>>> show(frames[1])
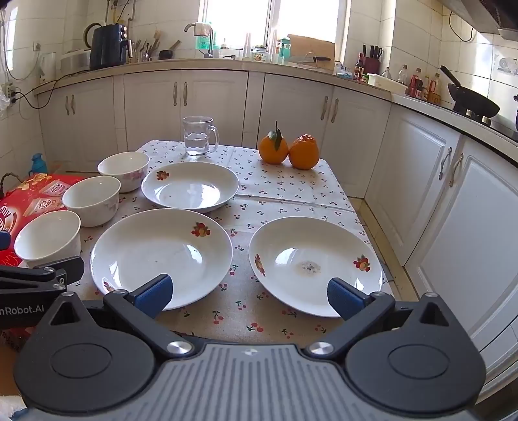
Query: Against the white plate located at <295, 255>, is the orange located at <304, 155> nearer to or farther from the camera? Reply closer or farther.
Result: farther
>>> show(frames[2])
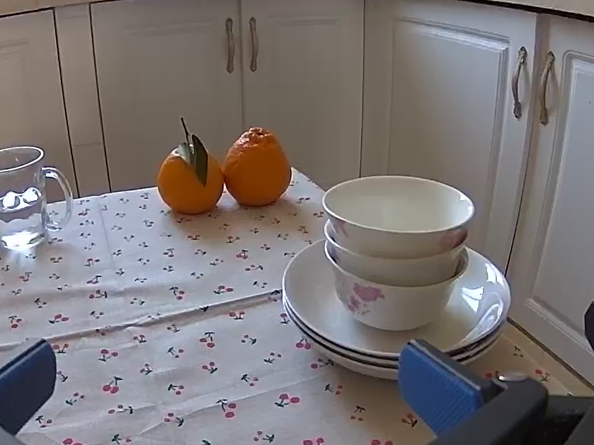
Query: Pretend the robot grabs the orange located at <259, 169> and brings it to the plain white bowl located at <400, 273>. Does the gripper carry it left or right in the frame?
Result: right
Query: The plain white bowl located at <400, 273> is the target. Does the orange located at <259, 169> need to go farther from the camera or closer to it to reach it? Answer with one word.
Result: closer
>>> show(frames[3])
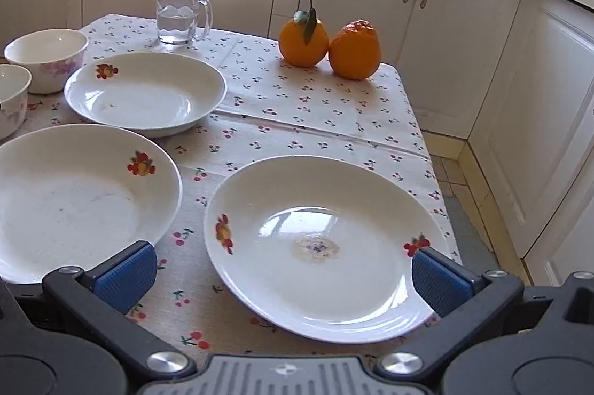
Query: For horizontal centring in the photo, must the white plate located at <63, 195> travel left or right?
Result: right
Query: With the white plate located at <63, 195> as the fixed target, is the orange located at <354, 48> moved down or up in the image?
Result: down
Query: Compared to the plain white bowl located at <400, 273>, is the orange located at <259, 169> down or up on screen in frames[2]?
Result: up
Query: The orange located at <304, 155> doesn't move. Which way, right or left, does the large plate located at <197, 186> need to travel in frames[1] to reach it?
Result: right
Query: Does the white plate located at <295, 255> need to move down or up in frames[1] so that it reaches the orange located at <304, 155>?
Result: up
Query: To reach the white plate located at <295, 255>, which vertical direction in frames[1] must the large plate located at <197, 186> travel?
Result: down
